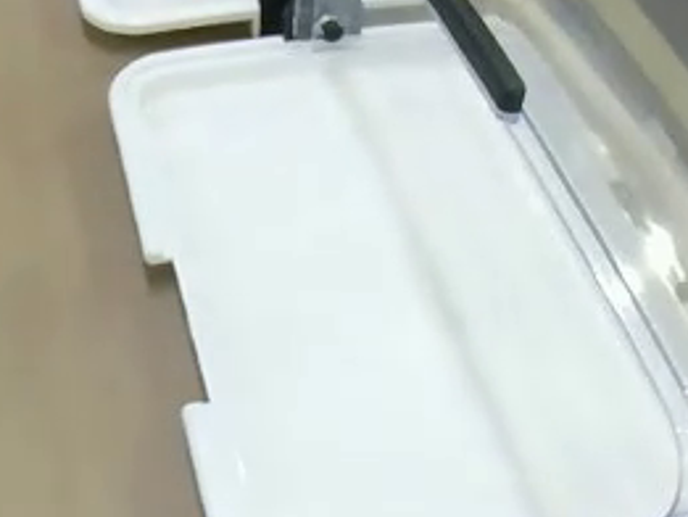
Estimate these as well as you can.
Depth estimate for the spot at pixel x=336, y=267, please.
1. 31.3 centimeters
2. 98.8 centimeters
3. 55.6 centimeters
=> 3
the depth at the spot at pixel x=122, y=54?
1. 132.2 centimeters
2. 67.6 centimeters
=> 2
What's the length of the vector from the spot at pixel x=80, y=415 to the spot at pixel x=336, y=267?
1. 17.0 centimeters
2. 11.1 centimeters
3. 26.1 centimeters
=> 1
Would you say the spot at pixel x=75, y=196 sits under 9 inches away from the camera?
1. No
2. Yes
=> 1
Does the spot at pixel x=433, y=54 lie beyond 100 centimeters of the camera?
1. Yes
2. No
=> 2
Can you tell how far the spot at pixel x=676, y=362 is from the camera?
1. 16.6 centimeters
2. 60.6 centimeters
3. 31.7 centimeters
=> 3
